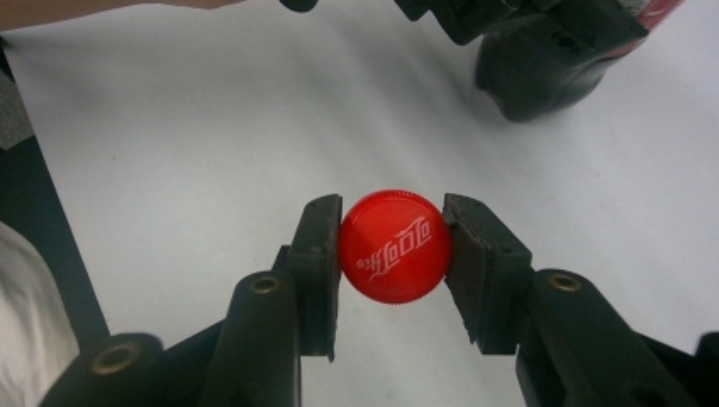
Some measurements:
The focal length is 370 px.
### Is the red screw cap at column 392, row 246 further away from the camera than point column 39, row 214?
no

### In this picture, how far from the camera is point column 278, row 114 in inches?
8.5

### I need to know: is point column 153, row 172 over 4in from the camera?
yes

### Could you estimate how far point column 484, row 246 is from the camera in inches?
3.0

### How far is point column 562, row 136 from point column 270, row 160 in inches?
6.4

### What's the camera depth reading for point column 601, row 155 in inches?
7.8

